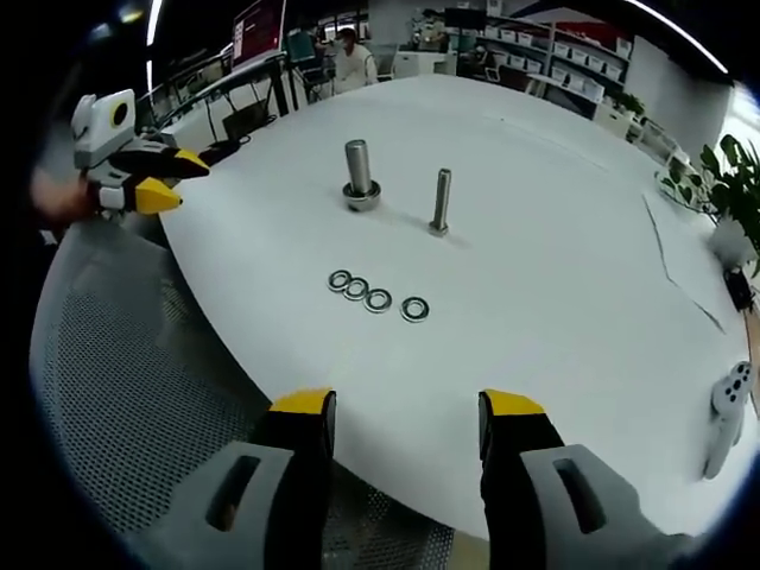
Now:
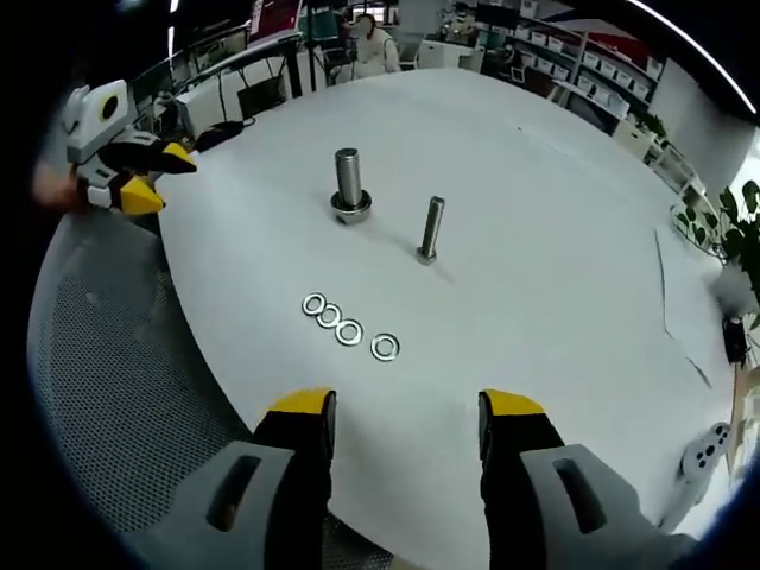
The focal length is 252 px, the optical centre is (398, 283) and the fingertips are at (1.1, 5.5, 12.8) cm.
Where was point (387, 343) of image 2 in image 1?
[416, 306]
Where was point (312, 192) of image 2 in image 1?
[323, 190]
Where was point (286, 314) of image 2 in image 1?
[312, 293]
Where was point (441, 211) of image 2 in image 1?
[449, 182]
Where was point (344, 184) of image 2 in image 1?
[355, 172]
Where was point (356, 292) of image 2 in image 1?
[379, 265]
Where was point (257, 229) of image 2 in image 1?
[272, 225]
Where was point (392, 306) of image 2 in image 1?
[416, 274]
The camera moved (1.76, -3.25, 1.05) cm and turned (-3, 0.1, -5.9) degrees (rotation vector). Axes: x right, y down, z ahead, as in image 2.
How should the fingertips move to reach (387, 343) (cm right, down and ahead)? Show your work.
In image 1: (416, 306)
Lens distortion: small
With the camera's turn undone = (416, 306) rotated by (3, -0.1, 5.9) degrees = (414, 294)
Disparity in y = 294 − 343 = -49 px
Pixels from centre = 294 − 283 = 11 px
Depth = (focal length × move down − pixels from centre × move ahead) ÷ disparity = (252 × (-3.25) − 11 × 1.05) ÷ (-49) = (-819 − 11.55) ÷ (-49) = -830.55 ÷ (-49) = 16.9 cm
Right of the camera ≈ -0.8 cm
Down from the camera ≈ 4.2 cm
Offset = (right, down, depth) − fingertips = (-0.8, 4.2, 16.9) − (1.1, 5.5, 12.8) = (-1.9, -1.3, 4.1) cm
Would the fingertips close on that exact spot? no
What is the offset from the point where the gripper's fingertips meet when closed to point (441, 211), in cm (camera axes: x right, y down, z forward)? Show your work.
In image 1: (449, 182)
Lens distortion: too large to triangulate
Estimated depth ≈ 16.1 cm
Right of the camera = (x − centre x) × depth ÷ focal length = (441 − 398) × 16.1 ÷ 252 = 2.7 cm
Down from the camera = (y − centre y) × depth ÷ focal length = (211 − 283) × 16.1 ÷ 252 = -4.6 cm
Offset = (right, down, depth) − fingertips = (2.7, -4.6, 16.1) − (1.1, 5.5, 12.8) = (1.6, -10.1, 3.3) cm
Would the fingertips close on that exact spot? no
